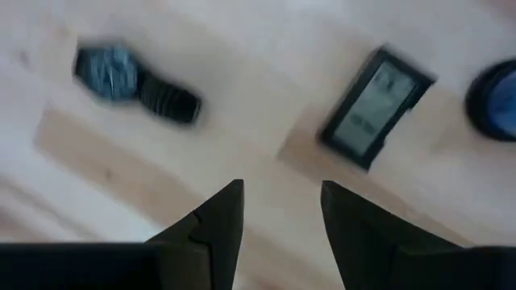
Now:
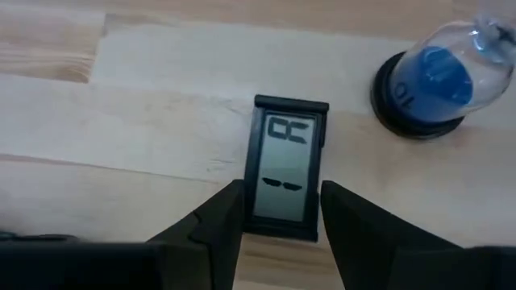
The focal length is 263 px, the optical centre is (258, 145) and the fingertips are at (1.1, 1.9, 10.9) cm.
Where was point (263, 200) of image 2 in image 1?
[343, 130]
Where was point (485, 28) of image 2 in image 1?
out of view
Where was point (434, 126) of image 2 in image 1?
[505, 135]
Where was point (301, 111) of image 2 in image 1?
[409, 75]
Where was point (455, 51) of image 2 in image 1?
out of view
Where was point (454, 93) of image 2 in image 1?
out of view
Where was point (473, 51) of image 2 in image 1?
out of view
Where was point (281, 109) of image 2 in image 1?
[396, 66]
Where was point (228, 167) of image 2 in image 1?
[328, 88]
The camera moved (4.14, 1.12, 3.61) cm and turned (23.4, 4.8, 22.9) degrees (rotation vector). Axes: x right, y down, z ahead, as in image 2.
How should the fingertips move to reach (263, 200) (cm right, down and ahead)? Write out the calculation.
Same point in image 1: (343, 130)
Lens distortion: small
With the camera's turn undone = (343, 130) rotated by (-23.4, -4.8, -22.9) degrees = (331, 208)
Shift in x = 331 − 263 = 68 px
Pixels from centre = 331 − 258 = 73 px
Depth = (focal length × move right − pixels from centre × move ahead) ÷ shift = (263 × 4.14 − 73 × 3.61) ÷ 68 = (1088.82 − 263.53) ÷ 68 = 825.29 ÷ 68 = 12.1 cm
Right of the camera = (x − centre x) × depth ÷ focal length = (263 − 258) × 12.1 ÷ 263 = 0.2 cm
Down from the camera = (y − centre y) × depth ÷ focal length = (200 − 145) × 12.1 ÷ 263 = 2.5 cm
Offset = (right, down, depth) − fingertips = (0.2, 2.5, 12.1) − (1.1, 1.9, 10.9) = (-0.9, 0.6, 1.2) cm
Would the fingertips close on that exact spot? maybe
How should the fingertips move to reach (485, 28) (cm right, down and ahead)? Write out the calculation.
Same point in image 1: out of view, so can't triangulate
Depth ≈ 9.6 cm
Right of the camera = (x − centre x) × depth ÷ focal length = (485 − 258) × 9.6 ÷ 263 = 8.3 cm
Down from the camera = (y − centre y) × depth ÷ focal length = (28 − 145) × 9.6 ÷ 263 = -4.3 cm
Offset = (right, down, depth) − fingertips = (8.3, -4.3, 9.6) − (1.1, 1.9, 10.9) = (7.2, -6.2, -1.3) cm
Would the fingertips close on that exact spot? no
